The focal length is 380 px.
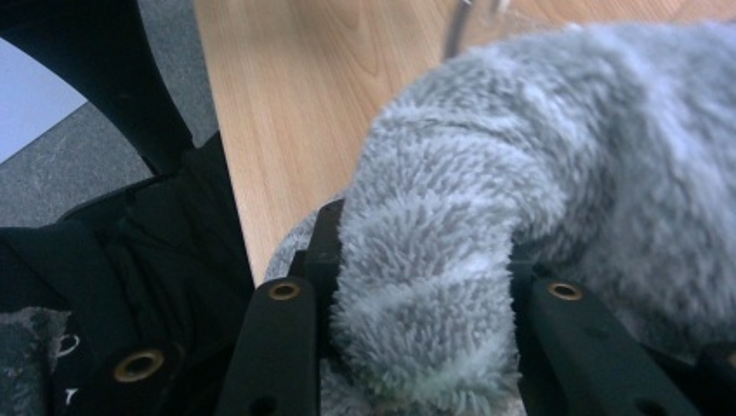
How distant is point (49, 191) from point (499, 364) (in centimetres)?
114.0

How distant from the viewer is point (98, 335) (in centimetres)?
23.9

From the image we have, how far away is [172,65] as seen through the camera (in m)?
0.98

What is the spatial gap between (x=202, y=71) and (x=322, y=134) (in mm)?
900

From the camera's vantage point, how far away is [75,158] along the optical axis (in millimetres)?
912

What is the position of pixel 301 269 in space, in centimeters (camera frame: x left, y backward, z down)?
(1.5, -8.3, 1.4)

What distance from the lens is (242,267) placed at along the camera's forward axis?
0.29 meters

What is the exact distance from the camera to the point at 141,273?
0.27 m

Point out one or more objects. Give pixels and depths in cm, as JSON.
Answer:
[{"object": "grey fluffy cloth", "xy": [537, 200], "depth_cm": 7.6}]

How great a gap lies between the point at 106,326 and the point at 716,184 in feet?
0.99

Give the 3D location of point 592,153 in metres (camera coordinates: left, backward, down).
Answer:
(-0.047, -0.079, -0.011)

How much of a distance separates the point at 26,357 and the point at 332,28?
0.26m

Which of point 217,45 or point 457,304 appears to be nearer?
point 457,304

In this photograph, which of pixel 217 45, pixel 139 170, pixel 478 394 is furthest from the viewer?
pixel 139 170

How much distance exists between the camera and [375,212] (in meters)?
0.08

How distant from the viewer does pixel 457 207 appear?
0.07 meters

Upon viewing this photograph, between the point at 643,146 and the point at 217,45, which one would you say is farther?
the point at 217,45

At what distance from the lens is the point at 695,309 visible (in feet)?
0.25
